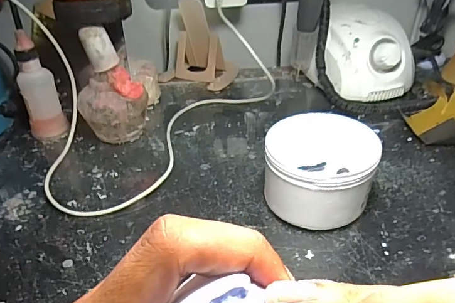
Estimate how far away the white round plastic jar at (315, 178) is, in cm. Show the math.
Edge pixels: (264, 156), (381, 156)
Actual size ≈ 10.1 cm
Size in the image = 381 - 264 = 117 px
Focal length ≈ 410 px
Distance from the camera = focal length · actual size / size in the image = 410 · 10.1 / 117 = 35.4 cm
